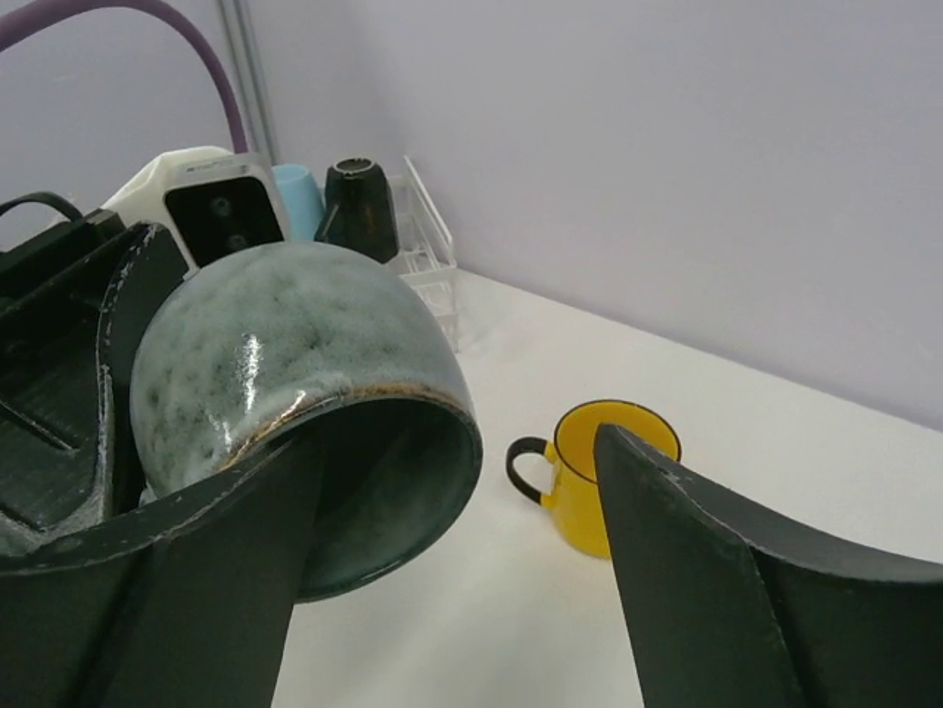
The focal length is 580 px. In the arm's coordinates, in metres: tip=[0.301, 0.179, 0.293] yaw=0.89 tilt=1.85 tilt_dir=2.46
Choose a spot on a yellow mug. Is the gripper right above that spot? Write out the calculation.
Yellow mug: at (575, 508)
Going straight down, the gripper lands: below the picture
Gap right in the picture ≈ 0.075 m
Gap up in the picture ≈ 0.164 m
Picture right, in the arm's axes = (cos(yaw), sin(yaw)) = (cos(0.89), sin(0.89)) = (0.629, 0.777)
Picture up, in the arm's axes = (-sin(yaw), cos(yaw)) = (-0.777, 0.629)
Move = gap right × picture right + gap up × picture up = 0.075 × (0.629, 0.777) + 0.164 × (-0.777, 0.629) = (-0.080, 0.161) m
New position = tip + move = (0.301, 0.179) + (-0.080, 0.161) = (0.221, 0.340) m
Length of the move = √((-0.080)² + 0.161²) = 0.180 m
Lined up (within 0.02 m)? 0.180 ≥ 0.02, so no
